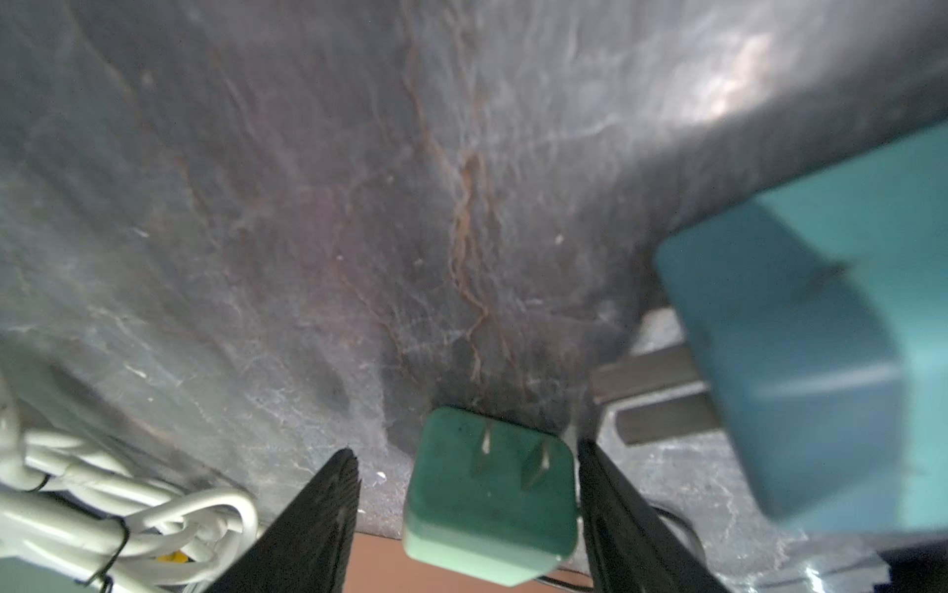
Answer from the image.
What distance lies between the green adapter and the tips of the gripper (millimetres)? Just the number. 13
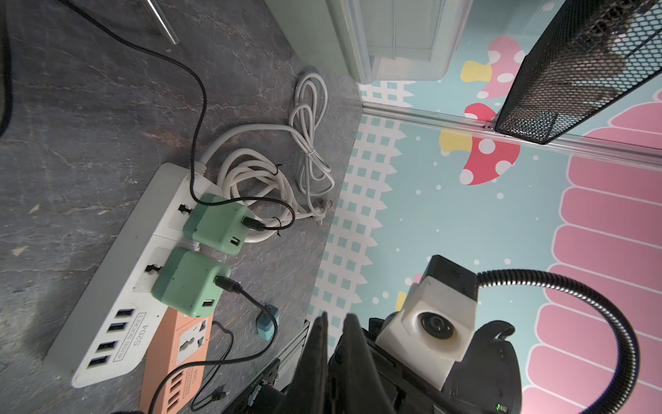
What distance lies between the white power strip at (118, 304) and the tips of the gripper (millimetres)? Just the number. 171
